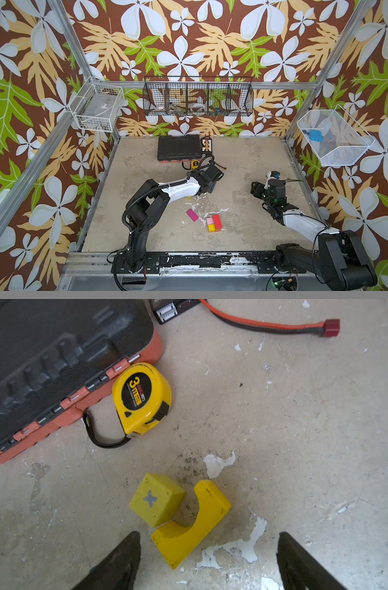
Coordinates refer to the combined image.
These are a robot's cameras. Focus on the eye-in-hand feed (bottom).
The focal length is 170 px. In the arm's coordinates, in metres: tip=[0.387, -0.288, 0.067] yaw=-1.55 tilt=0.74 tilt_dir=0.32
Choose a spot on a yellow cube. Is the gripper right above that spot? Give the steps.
Yellow cube: at (155, 500)
Where the gripper would land: (222, 525)
Offset right in the picture ≈ -0.047 m
Offset up in the picture ≈ 0.020 m
Picture right, in the arm's axes = (cos(yaw), sin(yaw)) = (cos(-1.55), sin(-1.55)) = (0.021, -1.000)
Picture up, in the arm's axes = (-sin(yaw), cos(yaw)) = (1.000, 0.021)
Move = offset right × picture right + offset up × picture up = -0.047 × (0.021, -1.000) + 0.020 × (1.000, 0.021) = (0.019, 0.047) m
Target = tip + move = (0.387, -0.288) + (0.019, 0.047) = (0.406, -0.241) m
Distance to move = √(0.019² + 0.047²) = 0.051 m
Lined up (within 0.02 m)? 0.051 ≥ 0.02, so no
